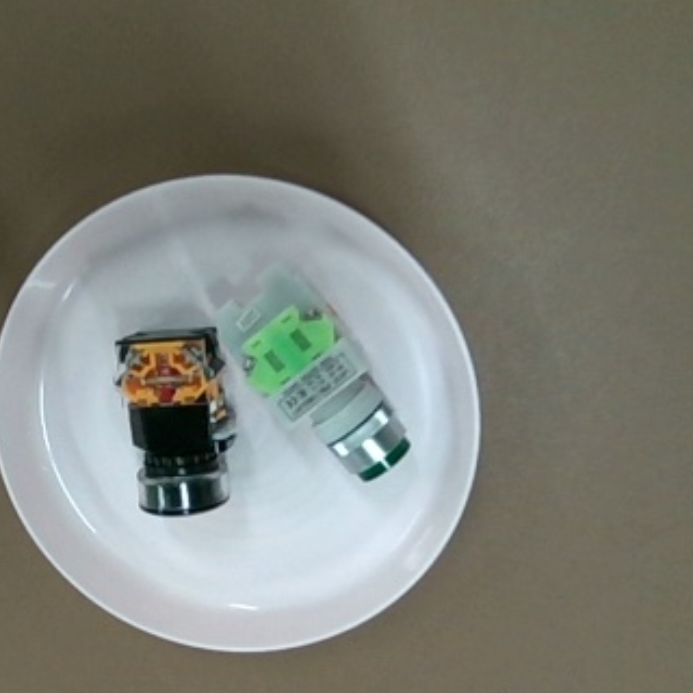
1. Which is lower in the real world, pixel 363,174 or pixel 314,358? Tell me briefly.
Pixel 363,174 is lower.
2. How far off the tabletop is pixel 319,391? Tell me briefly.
Its height is 2.9 cm.
